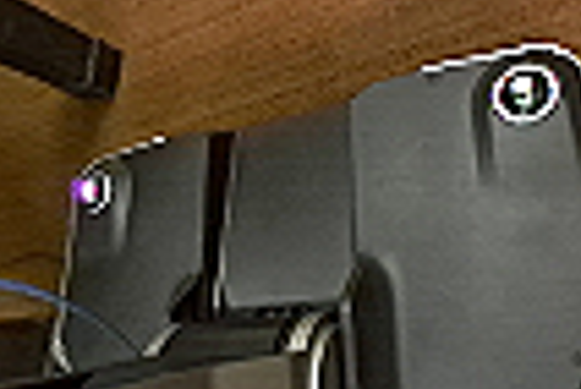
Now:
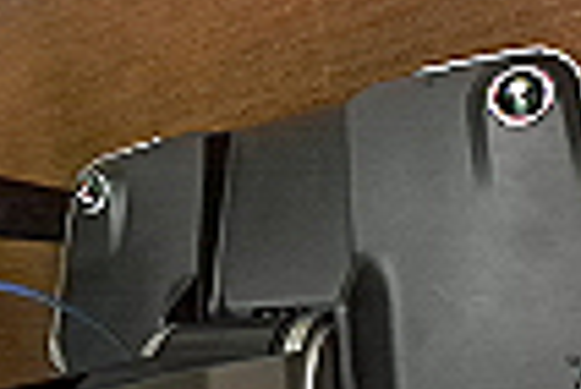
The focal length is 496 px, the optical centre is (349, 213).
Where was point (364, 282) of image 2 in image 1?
[369, 281]
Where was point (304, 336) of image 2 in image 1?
[309, 335]
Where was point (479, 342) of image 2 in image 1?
[483, 341]
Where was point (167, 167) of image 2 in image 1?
[171, 165]
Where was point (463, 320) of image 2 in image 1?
[467, 319]
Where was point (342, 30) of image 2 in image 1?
[346, 28]
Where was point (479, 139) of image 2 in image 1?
[484, 137]
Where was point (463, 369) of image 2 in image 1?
[467, 368]
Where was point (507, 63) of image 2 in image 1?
[511, 61]
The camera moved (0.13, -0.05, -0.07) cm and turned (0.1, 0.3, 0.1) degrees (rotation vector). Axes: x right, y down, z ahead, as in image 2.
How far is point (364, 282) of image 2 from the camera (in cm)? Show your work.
Match in image 1: (369, 281)
Lens distortion: small
Corrected for the turn = (369, 281) rotated by (-0.1, -0.3, -0.1) degrees = (367, 282)
Parallax in x = 367 - 364 = 3 px, too small to triangulate
Estimated depth ~ 46.6 cm
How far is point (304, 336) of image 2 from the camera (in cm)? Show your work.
Match in image 1: (309, 335)
Lens distortion: small
Corrected for the turn = (309, 335) rotated by (-0.1, -0.3, -0.1) degrees = (307, 336)
Parallax in x = 307 - 304 = 3 px, too small to triangulate
Estimated depth ~ 39.6 cm
